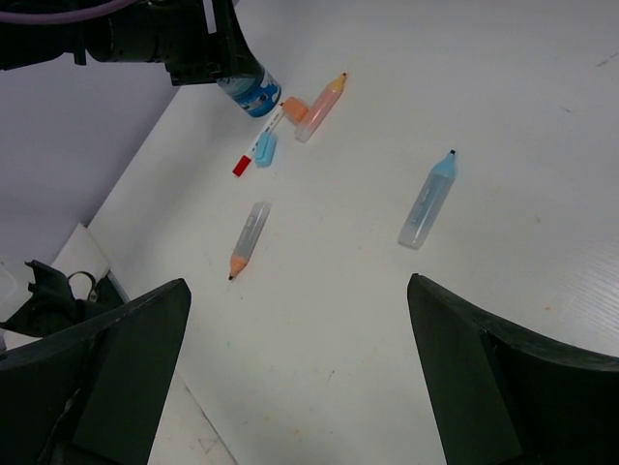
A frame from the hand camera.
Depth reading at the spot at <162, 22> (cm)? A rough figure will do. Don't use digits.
Thirty-eight centimetres
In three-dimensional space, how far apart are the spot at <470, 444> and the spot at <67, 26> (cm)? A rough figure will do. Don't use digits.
Forty-one centimetres
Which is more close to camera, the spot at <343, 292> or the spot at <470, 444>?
The spot at <470, 444>
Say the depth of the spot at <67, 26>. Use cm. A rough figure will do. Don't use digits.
Thirty-three centimetres
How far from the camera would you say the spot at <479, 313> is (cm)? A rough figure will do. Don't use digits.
Ten centimetres
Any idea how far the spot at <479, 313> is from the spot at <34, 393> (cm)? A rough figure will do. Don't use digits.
Ten centimetres
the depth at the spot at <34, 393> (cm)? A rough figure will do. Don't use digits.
Seven centimetres
